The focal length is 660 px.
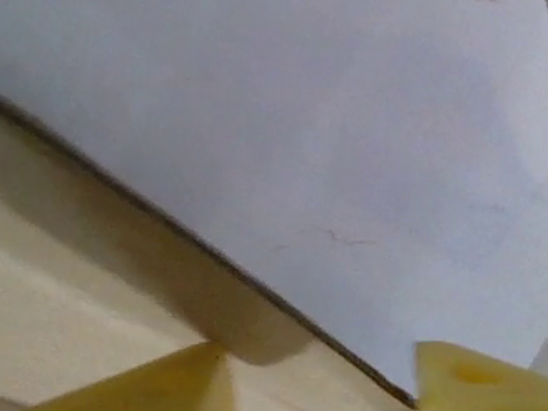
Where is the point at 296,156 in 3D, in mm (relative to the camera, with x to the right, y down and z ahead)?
(12, -26, 346)

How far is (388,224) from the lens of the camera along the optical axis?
432mm

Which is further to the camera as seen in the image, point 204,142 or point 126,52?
point 204,142

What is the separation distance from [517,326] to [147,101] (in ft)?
1.702

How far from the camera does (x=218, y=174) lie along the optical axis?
0.316m

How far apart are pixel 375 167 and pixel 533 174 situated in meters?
0.220

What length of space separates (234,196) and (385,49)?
0.118 metres

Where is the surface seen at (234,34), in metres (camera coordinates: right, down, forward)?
(-0.017, -0.076, 0.286)

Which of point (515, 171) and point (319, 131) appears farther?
point (515, 171)

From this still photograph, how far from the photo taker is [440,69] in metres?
0.397

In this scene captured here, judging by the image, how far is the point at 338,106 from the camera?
350mm

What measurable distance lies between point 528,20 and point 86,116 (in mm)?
326

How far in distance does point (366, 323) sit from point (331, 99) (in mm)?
186

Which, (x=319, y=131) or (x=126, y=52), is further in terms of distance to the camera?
(x=319, y=131)

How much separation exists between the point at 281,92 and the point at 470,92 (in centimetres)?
17.1

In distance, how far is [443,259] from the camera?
19.73 inches

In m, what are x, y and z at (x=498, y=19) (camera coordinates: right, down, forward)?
(0.148, -0.122, 0.416)

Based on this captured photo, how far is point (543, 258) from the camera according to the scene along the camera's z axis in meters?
0.640

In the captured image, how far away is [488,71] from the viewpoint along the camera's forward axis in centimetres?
43.4

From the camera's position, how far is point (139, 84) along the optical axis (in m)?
0.267

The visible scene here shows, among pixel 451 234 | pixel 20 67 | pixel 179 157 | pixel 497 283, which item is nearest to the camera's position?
pixel 20 67

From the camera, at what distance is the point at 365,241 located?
422 mm

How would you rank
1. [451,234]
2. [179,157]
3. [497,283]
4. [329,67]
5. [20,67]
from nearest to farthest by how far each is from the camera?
[20,67], [179,157], [329,67], [451,234], [497,283]
